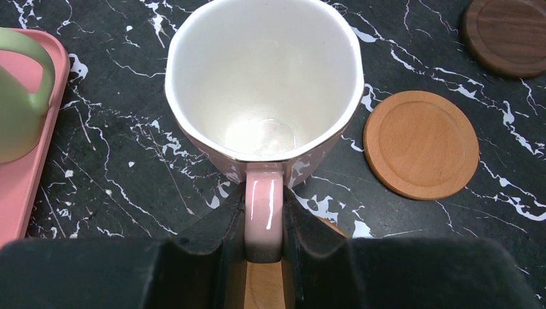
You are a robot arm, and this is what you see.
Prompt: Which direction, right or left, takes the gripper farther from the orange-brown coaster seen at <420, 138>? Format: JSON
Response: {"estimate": "left"}

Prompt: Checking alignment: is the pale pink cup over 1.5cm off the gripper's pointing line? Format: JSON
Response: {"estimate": true}

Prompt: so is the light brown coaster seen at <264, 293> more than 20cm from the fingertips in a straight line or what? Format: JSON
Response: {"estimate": false}

